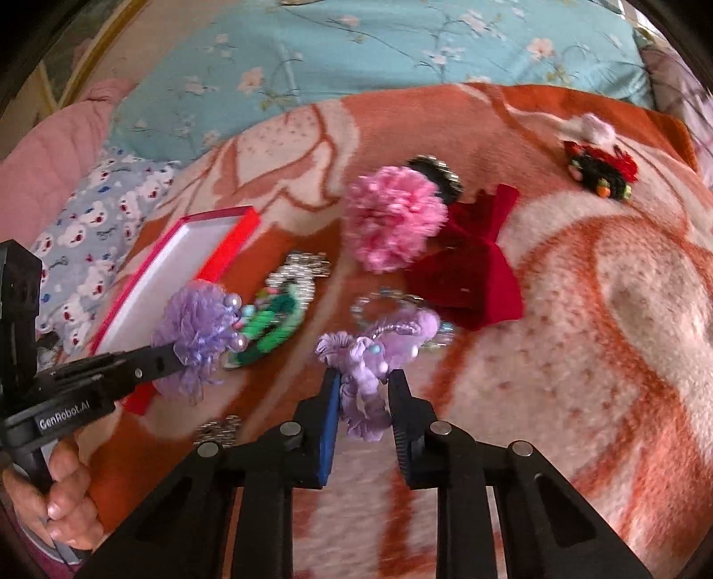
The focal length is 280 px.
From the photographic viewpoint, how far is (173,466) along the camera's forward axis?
166 millimetres

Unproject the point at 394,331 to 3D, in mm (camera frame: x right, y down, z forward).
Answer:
(15, 12, 130)

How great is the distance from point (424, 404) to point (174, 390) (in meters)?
0.160

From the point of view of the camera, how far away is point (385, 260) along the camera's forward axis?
205 mm

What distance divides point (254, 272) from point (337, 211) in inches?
4.80

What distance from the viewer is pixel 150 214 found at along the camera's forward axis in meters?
0.521

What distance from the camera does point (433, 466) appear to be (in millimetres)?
66

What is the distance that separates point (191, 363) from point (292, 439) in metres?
0.116

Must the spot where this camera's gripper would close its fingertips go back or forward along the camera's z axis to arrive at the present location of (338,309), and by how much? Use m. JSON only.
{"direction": "forward", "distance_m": 0.083}

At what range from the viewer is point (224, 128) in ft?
1.515

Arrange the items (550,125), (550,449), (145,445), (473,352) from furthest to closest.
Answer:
1. (550,125)
2. (145,445)
3. (473,352)
4. (550,449)

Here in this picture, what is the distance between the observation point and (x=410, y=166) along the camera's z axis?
27.3cm

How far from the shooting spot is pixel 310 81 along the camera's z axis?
15.19 inches

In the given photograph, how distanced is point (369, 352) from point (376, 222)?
11.9cm

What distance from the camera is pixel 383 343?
127 mm

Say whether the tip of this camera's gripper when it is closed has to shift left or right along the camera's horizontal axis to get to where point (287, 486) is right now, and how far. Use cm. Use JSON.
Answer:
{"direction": "left", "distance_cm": 2.0}

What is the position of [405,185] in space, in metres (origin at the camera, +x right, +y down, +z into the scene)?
(0.033, -0.093, 0.196)

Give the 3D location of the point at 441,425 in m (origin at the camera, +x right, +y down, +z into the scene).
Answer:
(0.025, 0.037, 0.078)

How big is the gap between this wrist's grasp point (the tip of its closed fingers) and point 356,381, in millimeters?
19

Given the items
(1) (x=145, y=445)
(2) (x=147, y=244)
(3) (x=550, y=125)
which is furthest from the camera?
(2) (x=147, y=244)

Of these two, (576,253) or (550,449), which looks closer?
(550,449)

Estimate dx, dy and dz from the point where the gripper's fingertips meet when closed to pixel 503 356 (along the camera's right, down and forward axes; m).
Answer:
(0.076, -0.009, 0.005)

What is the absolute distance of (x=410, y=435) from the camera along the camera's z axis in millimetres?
76

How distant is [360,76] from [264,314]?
460 millimetres

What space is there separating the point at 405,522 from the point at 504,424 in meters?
0.064

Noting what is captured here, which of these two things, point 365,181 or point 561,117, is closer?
point 365,181
